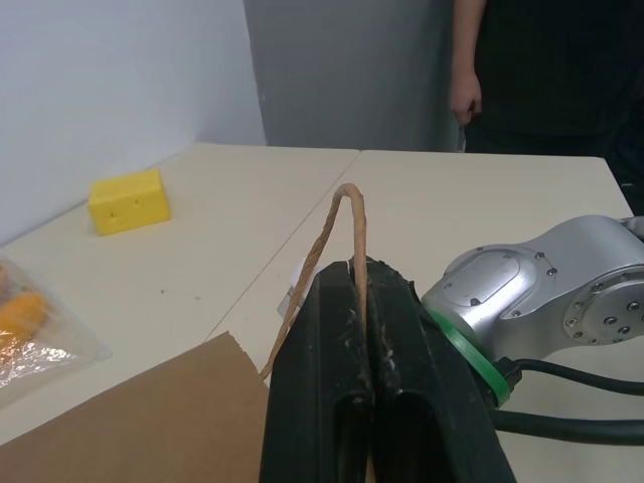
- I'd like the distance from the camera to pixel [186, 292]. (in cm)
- I'd estimate 45.6 cm.
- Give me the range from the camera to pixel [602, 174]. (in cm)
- 63.2 cm.
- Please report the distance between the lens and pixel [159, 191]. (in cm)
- Roughly 59.4 cm from the viewpoint.
